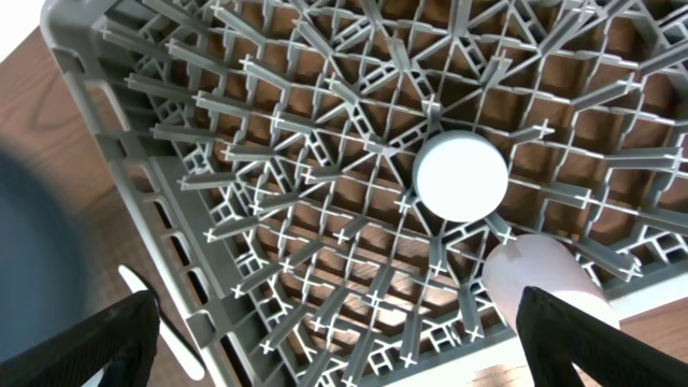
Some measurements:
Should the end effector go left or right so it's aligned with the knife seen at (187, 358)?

Left.

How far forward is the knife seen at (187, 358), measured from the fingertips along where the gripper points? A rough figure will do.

22cm.

